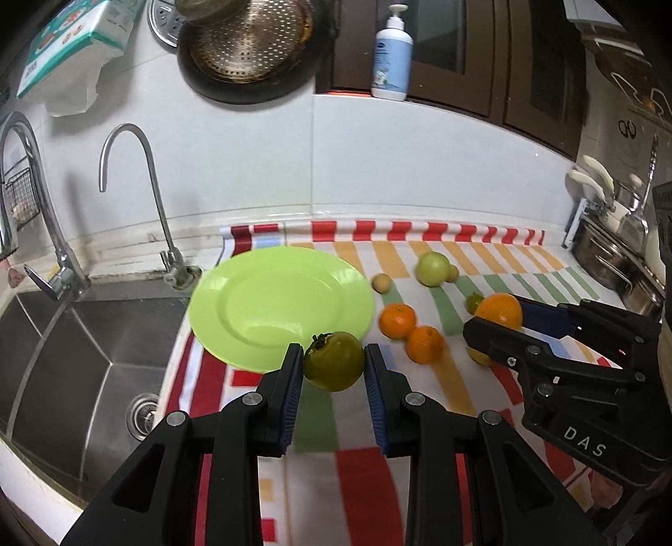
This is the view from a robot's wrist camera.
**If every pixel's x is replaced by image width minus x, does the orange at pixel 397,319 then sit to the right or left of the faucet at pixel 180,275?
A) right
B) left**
B)

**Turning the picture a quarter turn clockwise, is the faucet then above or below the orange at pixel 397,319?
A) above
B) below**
A)

